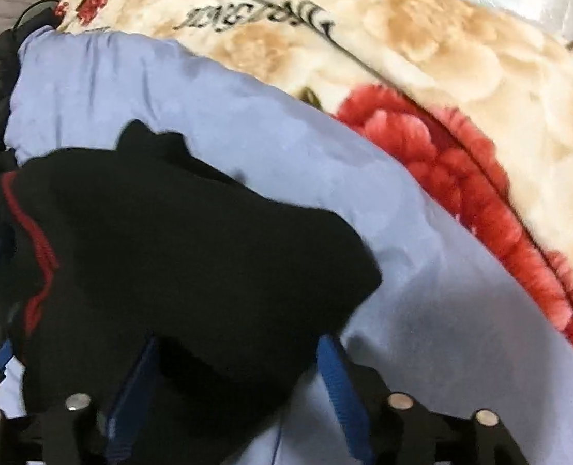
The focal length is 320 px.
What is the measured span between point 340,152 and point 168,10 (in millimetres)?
424

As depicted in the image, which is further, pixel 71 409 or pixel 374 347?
pixel 374 347

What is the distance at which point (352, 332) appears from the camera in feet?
0.459

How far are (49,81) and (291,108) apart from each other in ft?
1.910

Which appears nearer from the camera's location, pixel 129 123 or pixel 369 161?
pixel 369 161

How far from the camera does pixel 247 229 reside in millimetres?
146

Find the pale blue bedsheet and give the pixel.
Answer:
(445, 329)

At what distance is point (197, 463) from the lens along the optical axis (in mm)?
125

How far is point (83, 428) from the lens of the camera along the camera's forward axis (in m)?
0.055

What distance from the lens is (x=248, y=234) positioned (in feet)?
0.477

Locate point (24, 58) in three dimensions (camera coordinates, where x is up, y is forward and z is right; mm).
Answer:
(587, 616, -774)

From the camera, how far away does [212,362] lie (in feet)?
0.416

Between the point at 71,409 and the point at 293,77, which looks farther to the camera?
the point at 293,77

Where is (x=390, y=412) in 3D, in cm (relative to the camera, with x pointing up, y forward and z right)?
(-4.6, 7.0, 2.9)

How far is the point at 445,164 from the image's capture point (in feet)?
0.579

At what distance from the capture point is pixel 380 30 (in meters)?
0.211

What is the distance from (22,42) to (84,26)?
1.224 feet

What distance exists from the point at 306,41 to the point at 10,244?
0.617m
